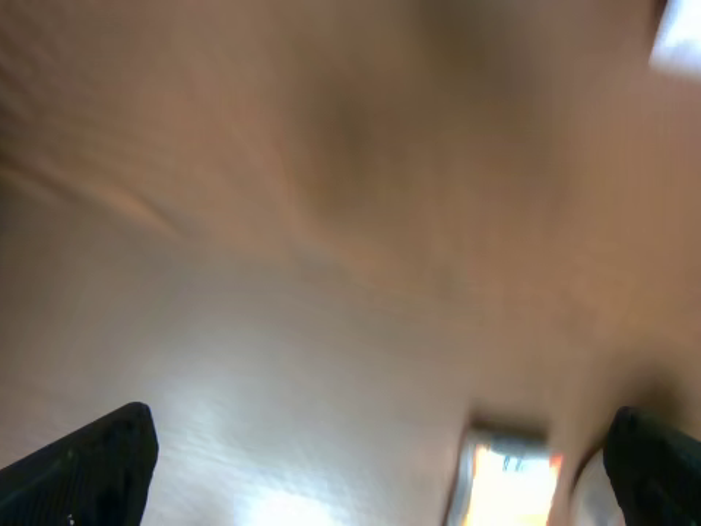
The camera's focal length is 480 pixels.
the surface at (x=690, y=165) observed depth ... 27.0 cm
the surface at (x=690, y=165) distance from the surface at (x=555, y=498) ... 21.5 cm
3D dist the surface at (x=305, y=57) to the surface at (x=665, y=47) ... 20.8 cm
measured depth of the surface at (x=665, y=47) ... 26.4 cm
the surface at (x=339, y=478) depth (from camera) ... 26.9 cm
